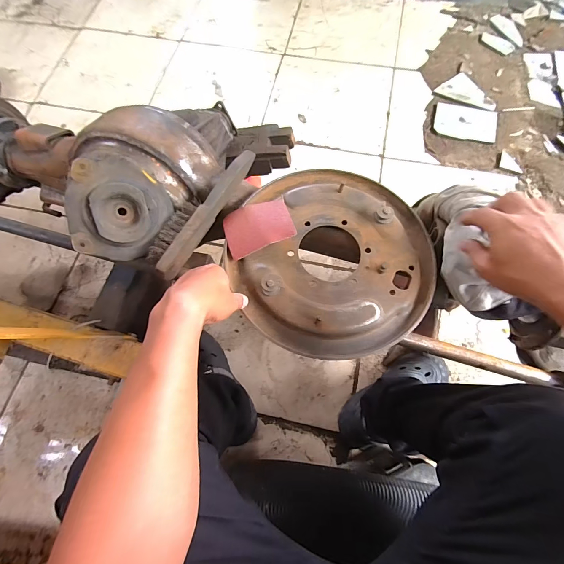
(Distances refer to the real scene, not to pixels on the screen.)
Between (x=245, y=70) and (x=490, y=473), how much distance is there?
1260mm

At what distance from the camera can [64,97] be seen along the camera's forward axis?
40.74 inches

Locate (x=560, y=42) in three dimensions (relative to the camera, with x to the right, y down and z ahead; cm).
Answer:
(99.2, -85.1, 107.6)

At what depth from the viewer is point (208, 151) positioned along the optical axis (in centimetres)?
50.7

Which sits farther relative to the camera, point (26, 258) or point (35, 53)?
point (35, 53)

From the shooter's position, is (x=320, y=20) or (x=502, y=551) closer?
(x=502, y=551)

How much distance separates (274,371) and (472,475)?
0.48 meters

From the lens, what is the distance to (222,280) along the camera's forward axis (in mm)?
342

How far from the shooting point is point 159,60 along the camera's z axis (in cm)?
106.6

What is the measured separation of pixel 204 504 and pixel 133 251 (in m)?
0.34

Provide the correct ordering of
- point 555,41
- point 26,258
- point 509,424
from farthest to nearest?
point 555,41 → point 26,258 → point 509,424

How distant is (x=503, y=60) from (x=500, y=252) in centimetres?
120.5

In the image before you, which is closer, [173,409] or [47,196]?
[173,409]

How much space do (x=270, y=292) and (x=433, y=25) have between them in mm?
1304

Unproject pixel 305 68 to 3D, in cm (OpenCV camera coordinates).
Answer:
(8.3, -75.3, 106.7)

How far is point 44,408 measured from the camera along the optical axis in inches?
27.62

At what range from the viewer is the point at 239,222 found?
1.505ft

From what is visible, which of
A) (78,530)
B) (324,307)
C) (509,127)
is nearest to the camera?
(78,530)

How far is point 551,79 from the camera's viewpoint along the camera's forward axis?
1022mm

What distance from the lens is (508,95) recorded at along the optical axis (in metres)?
1.00

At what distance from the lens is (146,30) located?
3.765 ft

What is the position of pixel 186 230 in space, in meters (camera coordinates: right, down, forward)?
(-0.138, -0.074, 0.436)

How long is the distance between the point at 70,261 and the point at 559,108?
1576mm
